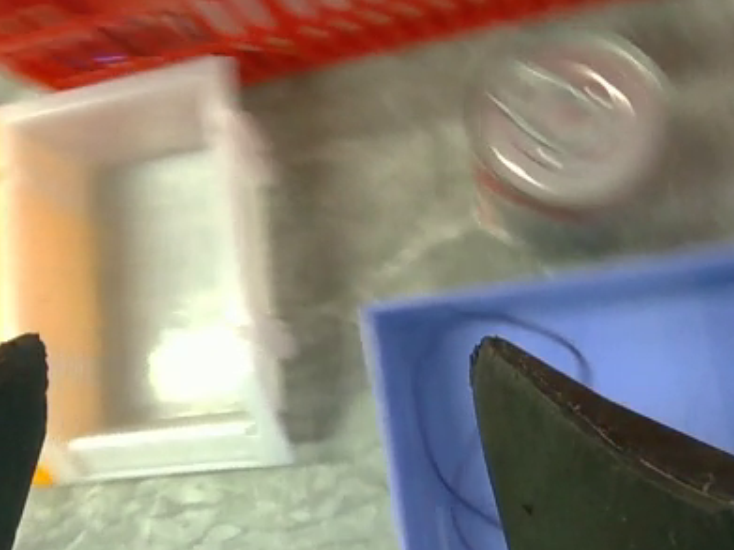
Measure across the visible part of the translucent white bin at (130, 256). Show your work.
Physical size ≈ 18.3 cm
Opposite edges: (110, 83), (155, 473)
Size in the image = √((155 − 110)² + (473 − 83)²) = 393 px
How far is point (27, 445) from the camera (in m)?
0.14
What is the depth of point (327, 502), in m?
0.35
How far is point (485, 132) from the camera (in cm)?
27.0
